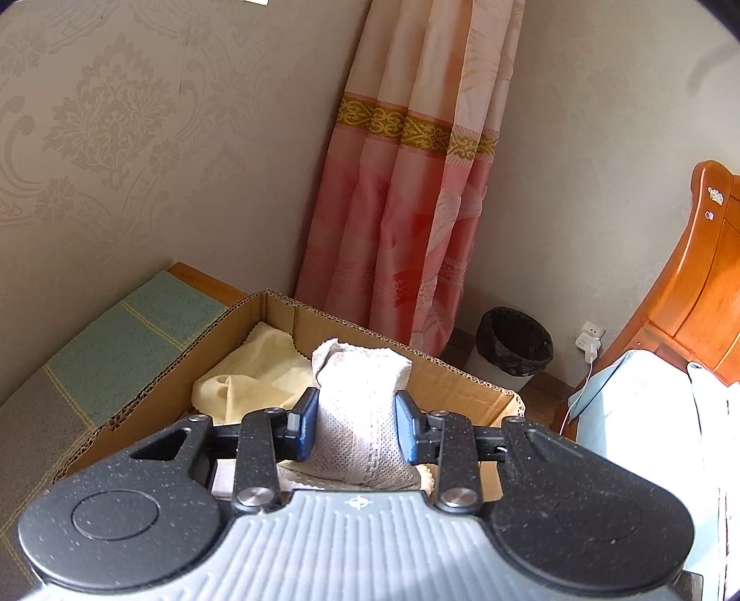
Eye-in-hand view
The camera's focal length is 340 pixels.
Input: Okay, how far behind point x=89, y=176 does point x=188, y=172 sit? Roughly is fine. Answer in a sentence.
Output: The front-to-back separation from point x=89, y=176 back to point x=188, y=172 is 13cm.
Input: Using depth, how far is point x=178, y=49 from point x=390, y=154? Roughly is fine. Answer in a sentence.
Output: Taking depth into account, point x=178, y=49 and point x=390, y=154 are 44cm apart.
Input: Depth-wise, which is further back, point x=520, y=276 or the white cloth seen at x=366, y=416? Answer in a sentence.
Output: Of point x=520, y=276 and the white cloth seen at x=366, y=416, the more distant from the viewpoint is point x=520, y=276.
